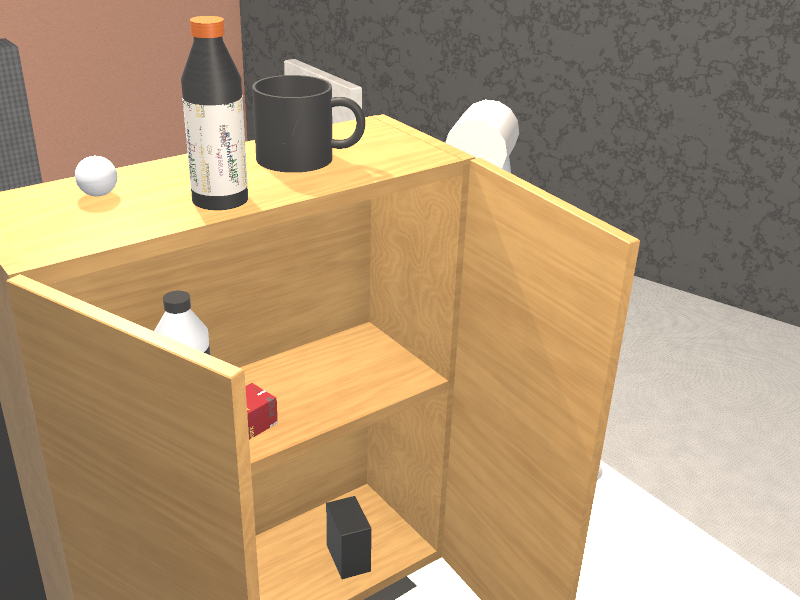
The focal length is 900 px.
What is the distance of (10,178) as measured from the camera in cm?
327.1

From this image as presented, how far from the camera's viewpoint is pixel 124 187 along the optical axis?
0.914m

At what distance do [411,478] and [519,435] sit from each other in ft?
0.946

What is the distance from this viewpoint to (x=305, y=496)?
53.37 inches

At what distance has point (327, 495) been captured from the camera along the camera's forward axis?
4.545 feet

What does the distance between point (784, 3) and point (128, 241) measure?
9.833 feet

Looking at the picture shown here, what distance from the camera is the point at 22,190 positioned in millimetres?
900

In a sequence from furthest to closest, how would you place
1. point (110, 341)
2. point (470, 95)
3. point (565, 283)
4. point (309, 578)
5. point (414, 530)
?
point (470, 95)
point (414, 530)
point (309, 578)
point (565, 283)
point (110, 341)

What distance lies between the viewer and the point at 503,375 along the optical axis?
3.498 ft

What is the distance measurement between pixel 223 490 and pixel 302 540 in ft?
2.171

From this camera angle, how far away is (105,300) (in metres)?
1.013

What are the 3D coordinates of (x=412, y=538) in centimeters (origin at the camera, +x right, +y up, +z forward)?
(1.9, -35.3, 133.0)

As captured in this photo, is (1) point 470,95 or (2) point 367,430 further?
(1) point 470,95

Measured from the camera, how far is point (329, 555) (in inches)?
51.02

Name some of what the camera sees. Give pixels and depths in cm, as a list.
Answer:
- ball [96,176]: 86.8 cm
- box [348,537]: 122.1 cm

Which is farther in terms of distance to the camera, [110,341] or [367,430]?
[367,430]

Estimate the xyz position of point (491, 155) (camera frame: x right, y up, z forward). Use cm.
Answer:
(13.2, 20.9, 129.9)

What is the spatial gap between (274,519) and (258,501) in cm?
5.4
